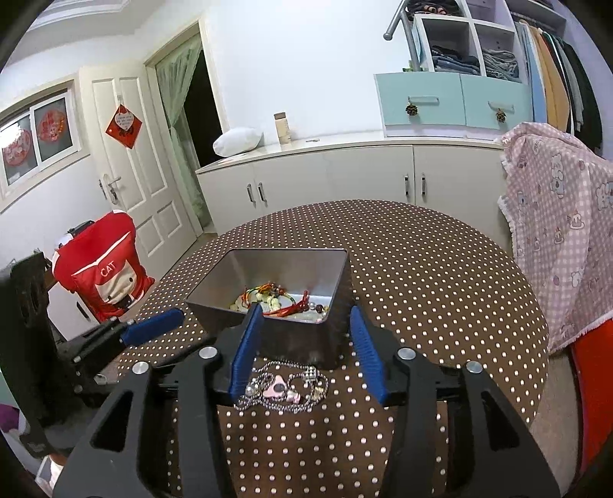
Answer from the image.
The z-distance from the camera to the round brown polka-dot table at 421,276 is 0.262 metres.
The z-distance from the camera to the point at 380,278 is 0.280 metres.
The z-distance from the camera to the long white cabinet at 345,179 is 0.968 metres.
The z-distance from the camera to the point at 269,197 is 1.152 metres.
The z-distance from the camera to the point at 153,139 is 1.656 metres.
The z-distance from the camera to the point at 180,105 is 1.672 metres.
